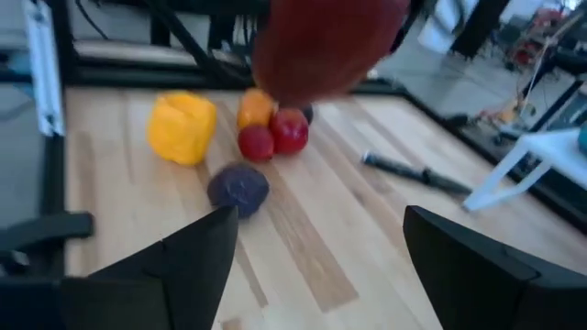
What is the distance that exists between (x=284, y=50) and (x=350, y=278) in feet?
0.82

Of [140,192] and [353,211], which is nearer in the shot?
[140,192]

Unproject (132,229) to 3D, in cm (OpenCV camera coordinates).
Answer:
(-14.8, 5.7, 27.4)

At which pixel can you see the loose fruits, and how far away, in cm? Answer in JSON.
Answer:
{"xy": [326, 46], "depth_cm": 11.3}

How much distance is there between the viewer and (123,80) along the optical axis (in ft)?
1.44

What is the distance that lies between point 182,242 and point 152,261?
0.034 feet

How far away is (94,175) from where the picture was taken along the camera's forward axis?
12.12 inches

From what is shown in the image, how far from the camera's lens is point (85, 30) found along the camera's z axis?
510mm

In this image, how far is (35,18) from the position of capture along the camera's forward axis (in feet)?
1.10

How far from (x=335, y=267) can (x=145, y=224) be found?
0.626 ft

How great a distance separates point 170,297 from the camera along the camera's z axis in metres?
0.06

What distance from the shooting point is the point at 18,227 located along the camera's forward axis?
0.24 m

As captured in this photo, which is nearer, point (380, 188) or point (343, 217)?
point (343, 217)

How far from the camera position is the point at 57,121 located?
338 mm

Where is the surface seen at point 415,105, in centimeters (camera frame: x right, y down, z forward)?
(31.0, -15.8, 76.7)

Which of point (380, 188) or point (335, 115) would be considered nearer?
point (380, 188)

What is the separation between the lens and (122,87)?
442mm
